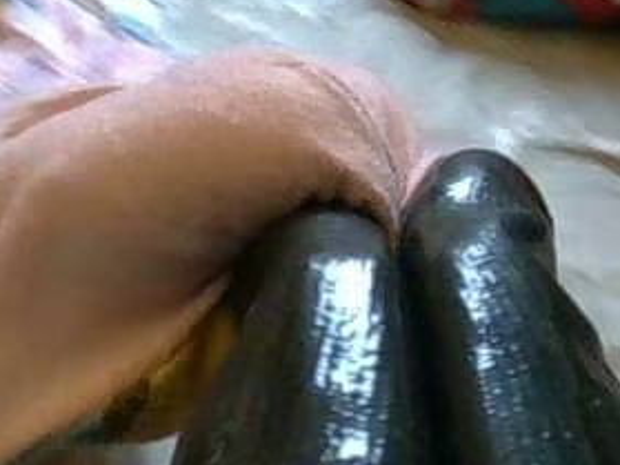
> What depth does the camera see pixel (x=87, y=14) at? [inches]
33.0 inches.
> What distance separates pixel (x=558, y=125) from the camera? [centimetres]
103.4 centimetres.
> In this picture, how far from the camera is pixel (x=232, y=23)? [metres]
0.951 metres.
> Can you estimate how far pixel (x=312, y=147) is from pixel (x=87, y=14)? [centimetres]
80.6 centimetres.
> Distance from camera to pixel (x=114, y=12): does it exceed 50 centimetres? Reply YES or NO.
YES.
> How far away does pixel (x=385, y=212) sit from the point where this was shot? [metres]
0.080 metres.
